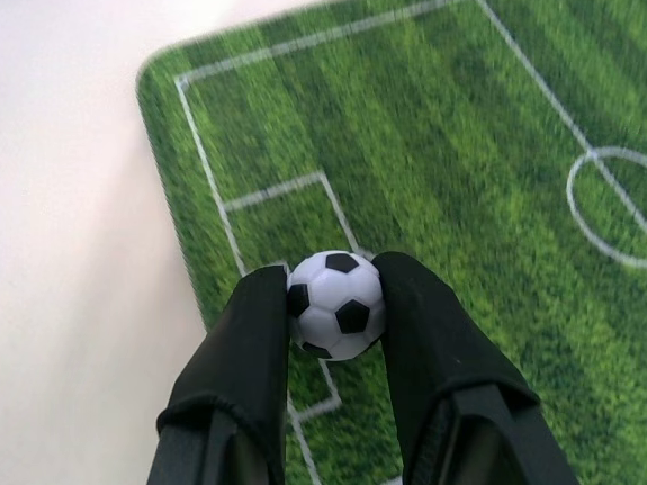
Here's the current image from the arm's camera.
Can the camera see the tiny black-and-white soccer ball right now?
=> yep
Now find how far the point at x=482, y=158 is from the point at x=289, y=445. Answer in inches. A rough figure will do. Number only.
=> 4
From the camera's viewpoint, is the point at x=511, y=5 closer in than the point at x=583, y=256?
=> nope
